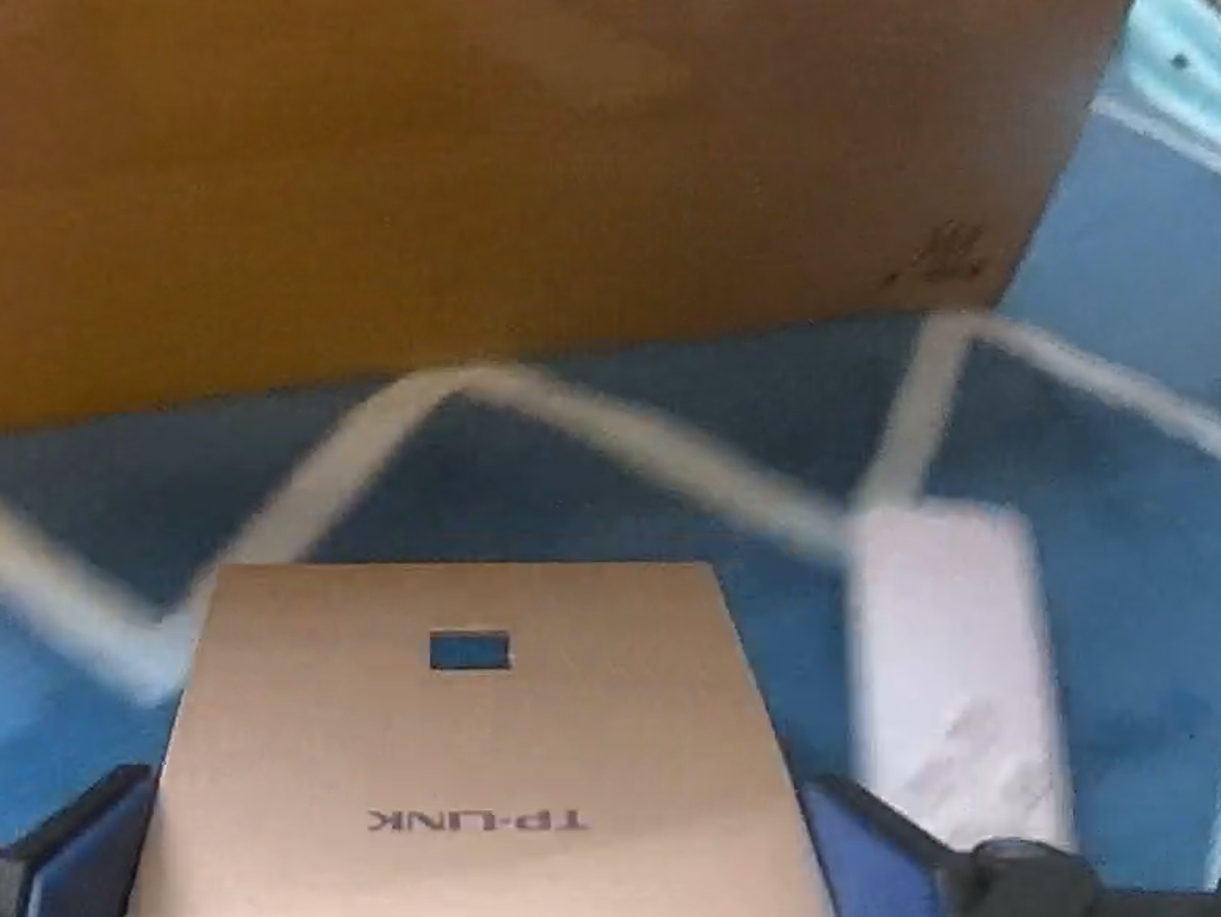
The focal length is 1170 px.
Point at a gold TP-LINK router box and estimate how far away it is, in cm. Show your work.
Location: (435, 787)
Edges: (160, 787), (790, 787)
Apparent size = 790 - 160 = 630 px
True size ~ 8.0 cm
Distance = focal length * true size / apparent size = 1170 * 8.0 / 630 = 14.9 cm
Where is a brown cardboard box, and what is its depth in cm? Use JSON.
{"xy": [121, 43], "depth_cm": 19.1}
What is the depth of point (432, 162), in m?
0.23
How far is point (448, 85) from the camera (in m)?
0.22
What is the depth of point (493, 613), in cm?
17.1
